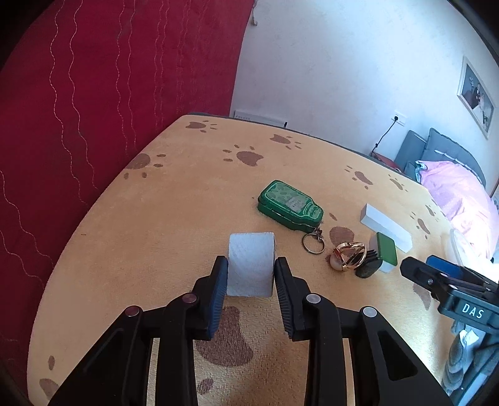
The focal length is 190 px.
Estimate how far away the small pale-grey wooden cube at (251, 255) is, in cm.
12.6
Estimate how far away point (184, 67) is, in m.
0.33
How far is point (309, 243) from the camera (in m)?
0.18
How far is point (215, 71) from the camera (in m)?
0.59
